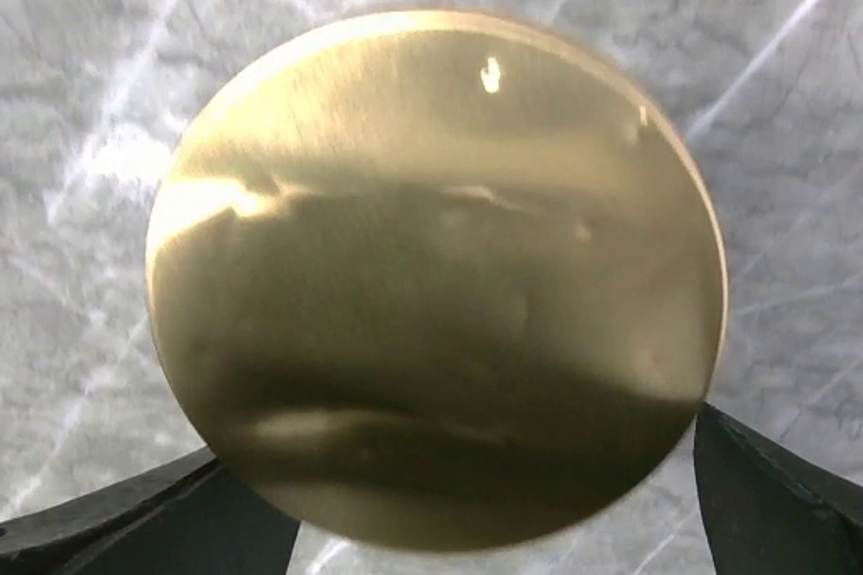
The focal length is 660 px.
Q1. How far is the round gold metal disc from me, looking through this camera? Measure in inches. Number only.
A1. 3.5

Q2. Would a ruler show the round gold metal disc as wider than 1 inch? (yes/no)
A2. yes

